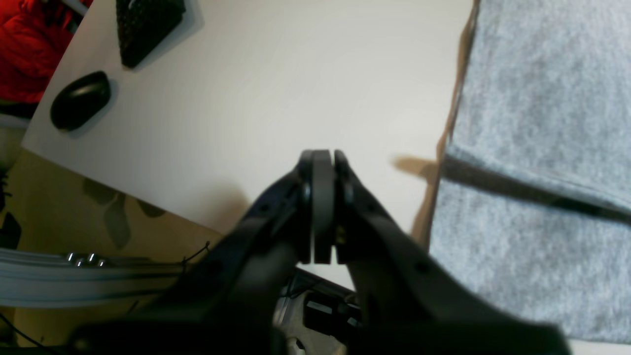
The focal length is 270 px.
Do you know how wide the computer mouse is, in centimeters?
6.3 centimeters

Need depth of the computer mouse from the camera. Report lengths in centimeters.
40.8 centimeters

